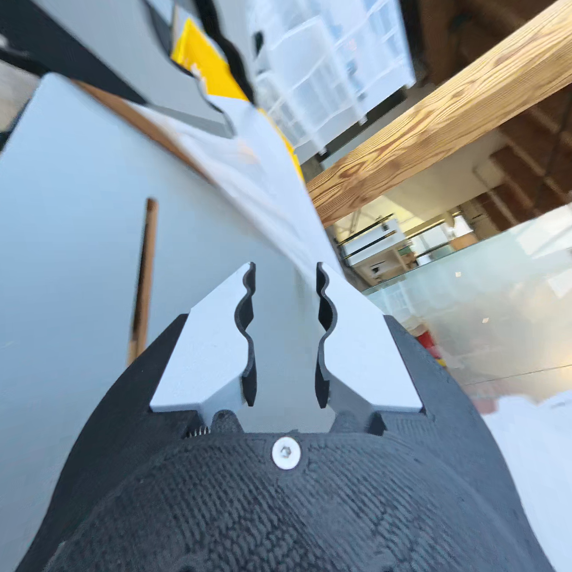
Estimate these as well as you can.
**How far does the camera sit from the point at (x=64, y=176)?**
~32.2 cm.

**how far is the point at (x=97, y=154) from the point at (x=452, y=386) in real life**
~51.4 cm.

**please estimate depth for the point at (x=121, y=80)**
~9.4 cm.

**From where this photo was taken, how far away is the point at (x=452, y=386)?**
~6.7 cm.

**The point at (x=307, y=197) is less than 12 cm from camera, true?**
No.

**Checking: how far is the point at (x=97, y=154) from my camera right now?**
~37.4 cm.

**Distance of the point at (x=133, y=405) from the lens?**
~6.2 cm.

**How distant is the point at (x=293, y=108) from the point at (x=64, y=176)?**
~72.9 cm.

